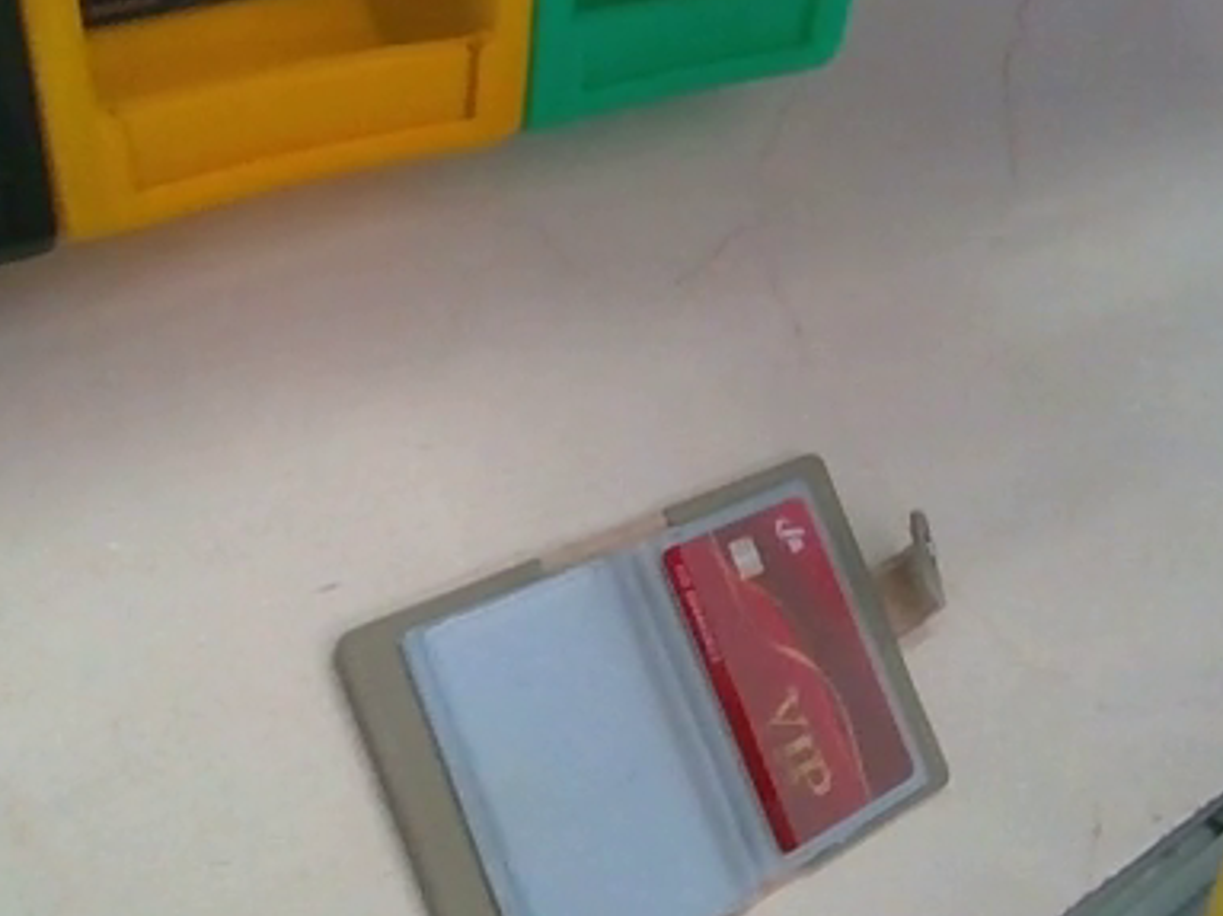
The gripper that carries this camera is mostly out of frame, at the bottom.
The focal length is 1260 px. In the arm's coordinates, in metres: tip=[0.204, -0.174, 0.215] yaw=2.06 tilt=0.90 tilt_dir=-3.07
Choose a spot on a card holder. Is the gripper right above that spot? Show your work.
Card holder: pixel (569, 777)
Going straight down, the gripper lands at: (135, 900)
Offset right in the image ≈ 0.100 m
Offset up in the image ≈ 0.028 m
Image right, in the arm's axes = (cos(yaw), sin(yaw)) = (cos(2.06), sin(2.06)) = (-0.470, 0.883)
Image up, in the arm's axes = (-sin(yaw), cos(yaw)) = (-0.883, -0.470)
Move = offset right × image right + offset up × image up = 0.100 × (-0.470, 0.883) + 0.028 × (-0.883, -0.470) = (-0.072, 0.075) m
New position = tip + move = (0.204, -0.174) + (-0.072, 0.075) = (0.132, -0.099) m
Length of the move = √((-0.072)² + 0.075²) = 0.104 m
Lined up (within 0.02 m)? 0.104 ≥ 0.02, so no
